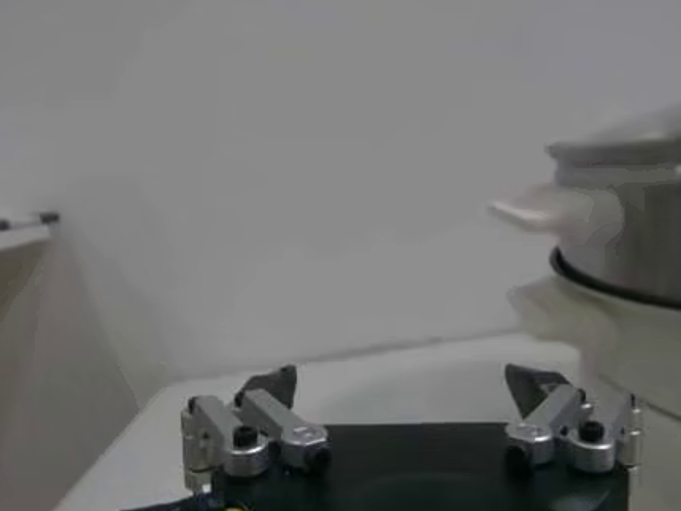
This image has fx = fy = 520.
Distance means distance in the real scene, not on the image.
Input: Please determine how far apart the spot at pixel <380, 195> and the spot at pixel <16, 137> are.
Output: Roughly 0.407 m.
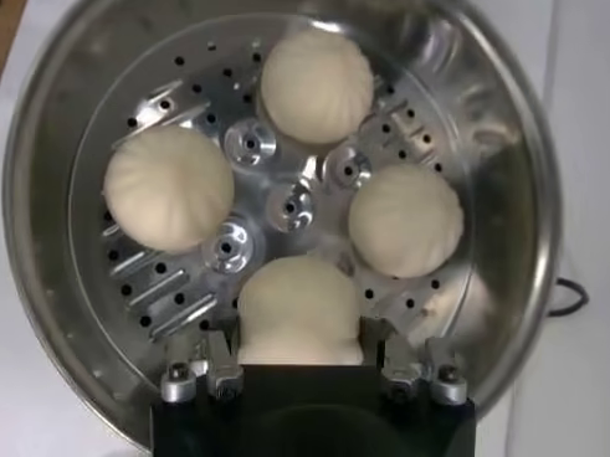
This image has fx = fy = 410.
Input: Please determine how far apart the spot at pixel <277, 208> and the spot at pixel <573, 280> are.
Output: Roughly 0.395 m.
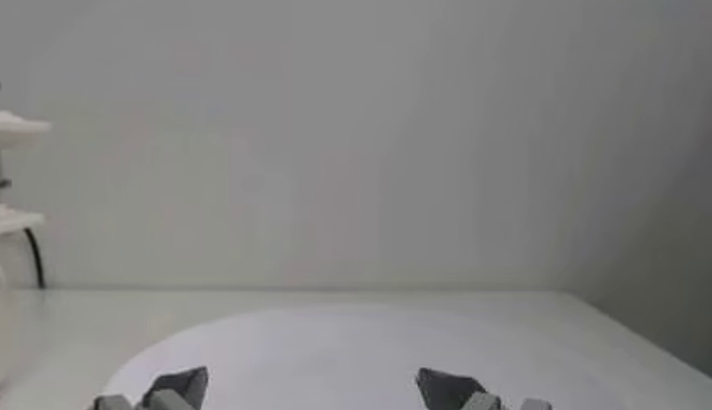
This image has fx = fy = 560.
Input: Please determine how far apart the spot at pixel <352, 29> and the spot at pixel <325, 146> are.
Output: Roughly 0.128 m.
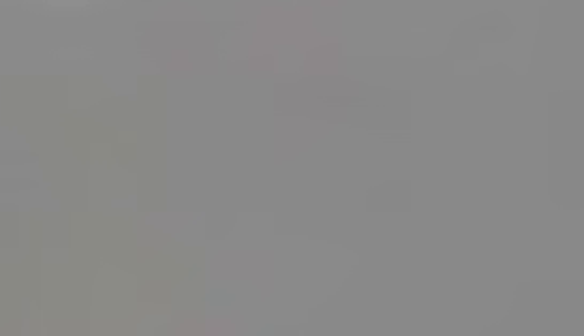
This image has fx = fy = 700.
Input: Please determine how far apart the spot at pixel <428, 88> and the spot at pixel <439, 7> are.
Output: Roughly 0.046 m.
